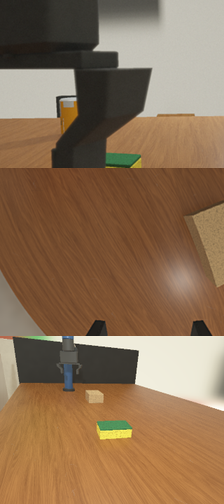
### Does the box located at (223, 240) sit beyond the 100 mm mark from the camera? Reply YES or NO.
YES.

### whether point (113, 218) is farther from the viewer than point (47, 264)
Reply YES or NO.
NO.

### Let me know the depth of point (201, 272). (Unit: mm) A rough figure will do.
~254 mm.

